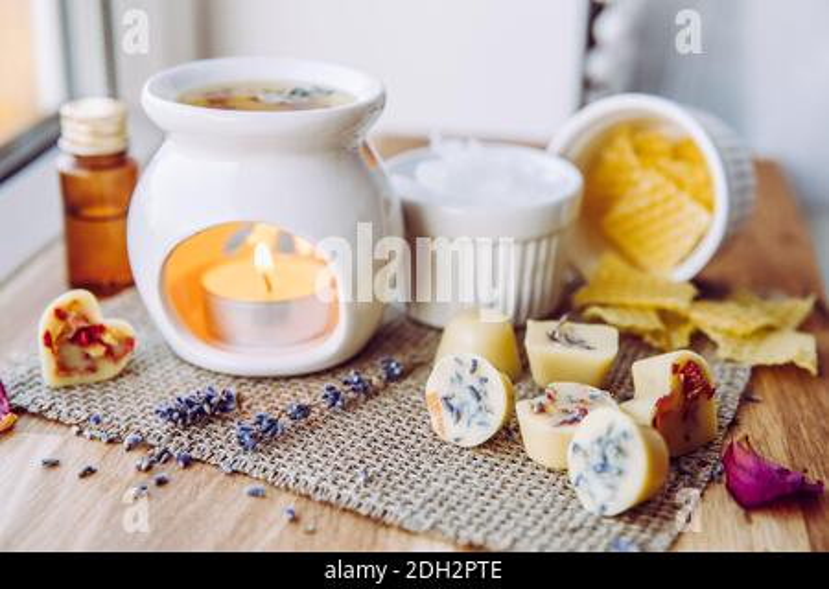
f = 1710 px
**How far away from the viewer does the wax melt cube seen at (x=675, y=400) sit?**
18.6 inches, roughly.

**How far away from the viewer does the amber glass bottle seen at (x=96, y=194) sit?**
21.9 inches, roughly.

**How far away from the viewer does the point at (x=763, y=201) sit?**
26.5 inches, roughly.

